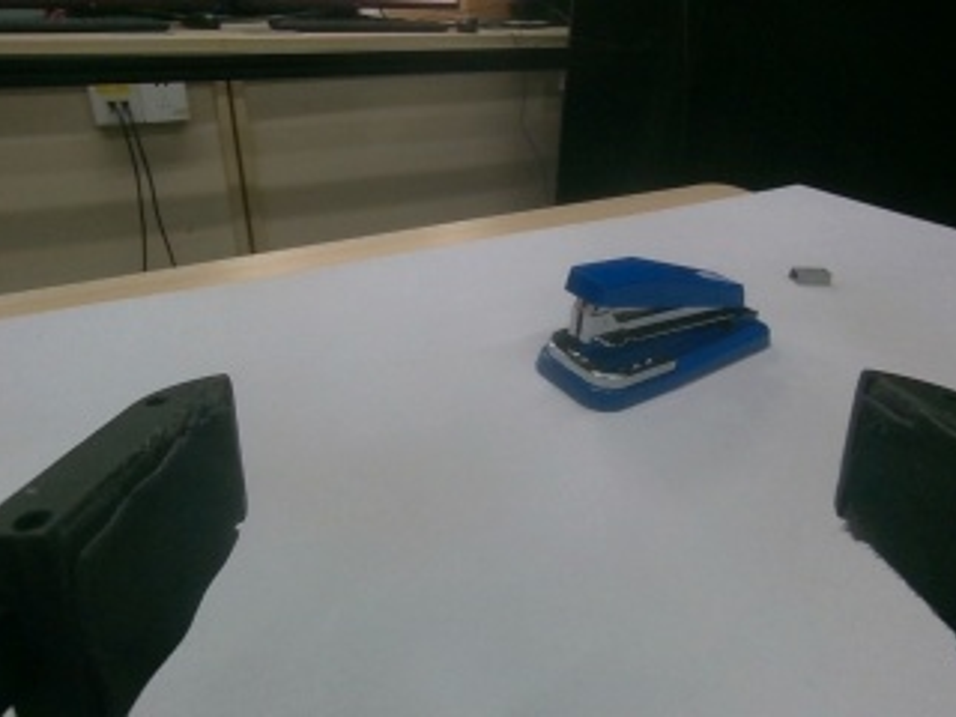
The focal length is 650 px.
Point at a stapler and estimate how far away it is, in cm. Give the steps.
Position in the image: (661, 327)
Endpoints: (538, 362), (732, 284)
Span in the image = sqrt((732 - 538)^2 + (362 - 284)^2) = 209 px
Actual span: about 11.4 cm
Depth = focal length * actual span / span in the image = 650 * 11.4 / 209 = 35.5 cm
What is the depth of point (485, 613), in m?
0.21
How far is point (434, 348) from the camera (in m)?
0.35
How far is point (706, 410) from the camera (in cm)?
31.0
